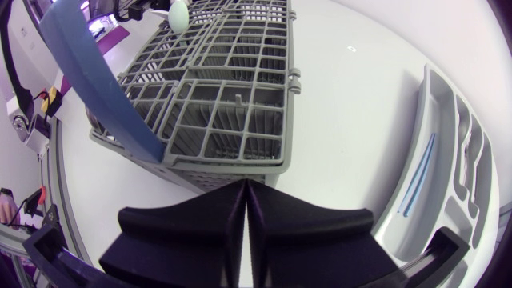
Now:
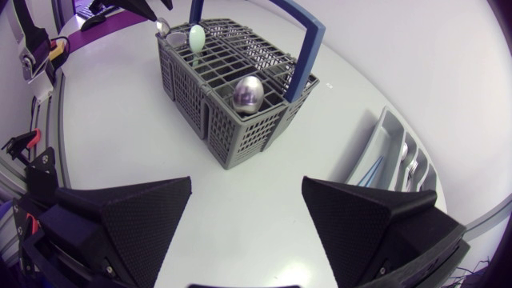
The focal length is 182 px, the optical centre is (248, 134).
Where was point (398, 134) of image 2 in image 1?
[446, 100]
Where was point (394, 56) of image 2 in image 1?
[418, 0]
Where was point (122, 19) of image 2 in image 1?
[110, 40]
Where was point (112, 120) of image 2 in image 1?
[102, 156]
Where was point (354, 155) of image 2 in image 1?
[400, 141]
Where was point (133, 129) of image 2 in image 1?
[120, 163]
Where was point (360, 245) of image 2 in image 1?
on the gripper
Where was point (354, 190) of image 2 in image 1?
on the gripper
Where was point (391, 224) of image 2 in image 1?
on the gripper
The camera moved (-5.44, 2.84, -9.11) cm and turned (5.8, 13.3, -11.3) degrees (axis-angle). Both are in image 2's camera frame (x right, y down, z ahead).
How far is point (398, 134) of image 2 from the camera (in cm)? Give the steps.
Same point in image 1: (446, 100)
Lens distortion: too large to triangulate
Estimated depth ≈ 36.8 cm
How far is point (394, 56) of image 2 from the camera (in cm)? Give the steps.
Same point in image 1: (418, 0)
Lens distortion: too large to triangulate
Estimated depth ≈ 44.7 cm
